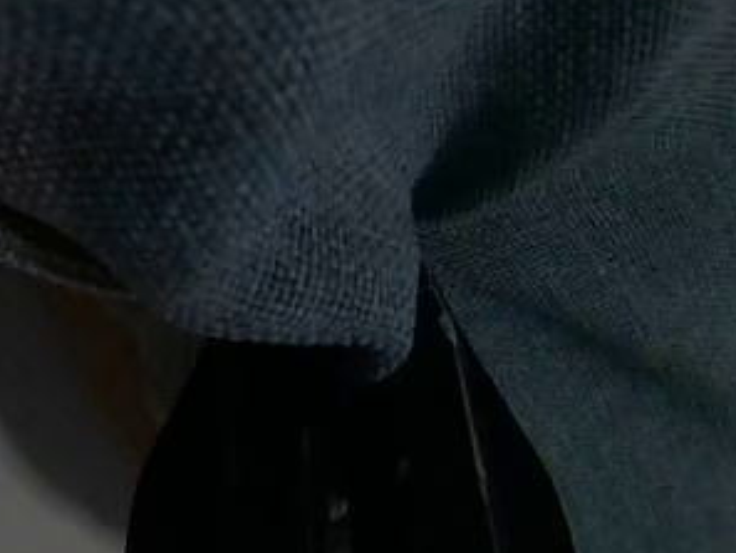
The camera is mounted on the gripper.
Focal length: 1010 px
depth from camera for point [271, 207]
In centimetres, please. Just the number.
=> 6.4
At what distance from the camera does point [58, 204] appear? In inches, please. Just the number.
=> 2.5
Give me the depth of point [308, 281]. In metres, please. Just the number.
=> 0.070
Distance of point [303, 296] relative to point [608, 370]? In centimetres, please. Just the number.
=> 5.8
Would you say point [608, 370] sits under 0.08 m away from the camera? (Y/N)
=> N
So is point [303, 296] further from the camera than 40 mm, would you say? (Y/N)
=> Y
